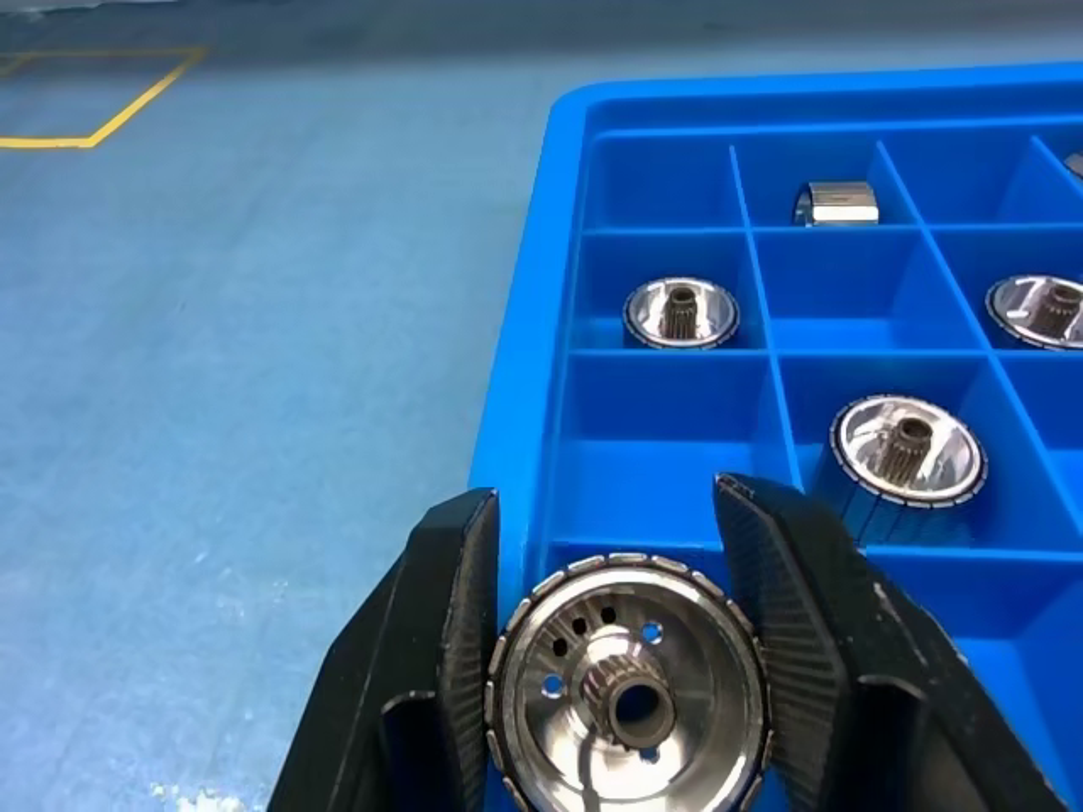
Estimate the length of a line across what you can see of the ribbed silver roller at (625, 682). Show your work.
Real size: about 3.6 cm
Edge pixels: (488, 682), (764, 682)
Size in pixels = 764 - 488 = 276 px
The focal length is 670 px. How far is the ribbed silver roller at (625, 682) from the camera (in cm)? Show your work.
Depth = focal length * real size / size in pixels = 670 * 3.6 / 276 = 8.7 cm
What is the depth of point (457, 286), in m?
0.27
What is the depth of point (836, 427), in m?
0.17
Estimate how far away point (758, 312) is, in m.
0.19
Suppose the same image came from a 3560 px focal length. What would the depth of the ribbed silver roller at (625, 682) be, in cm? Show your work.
Depth = focal length * real size / size in pixels = 3560 * 3.6 / 276 = 46.4 cm
